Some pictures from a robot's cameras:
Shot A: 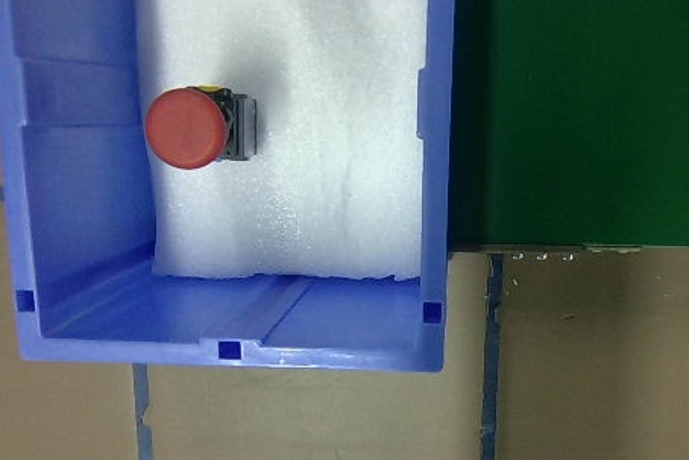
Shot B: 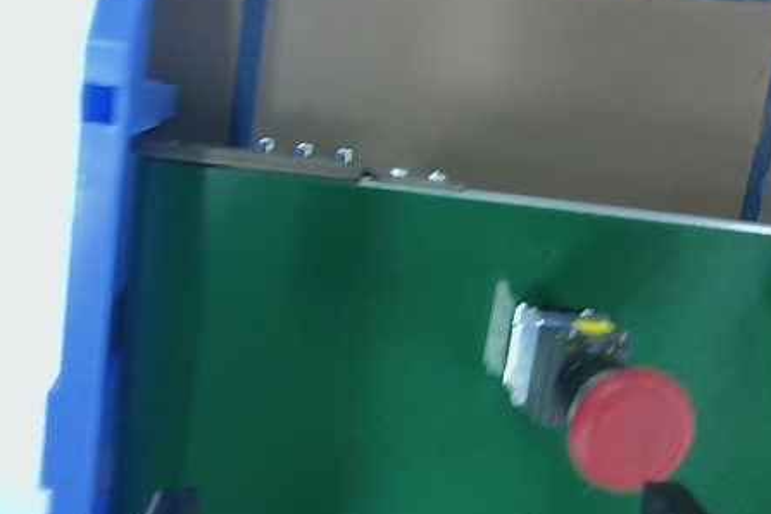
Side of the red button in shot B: right.
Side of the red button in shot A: left.
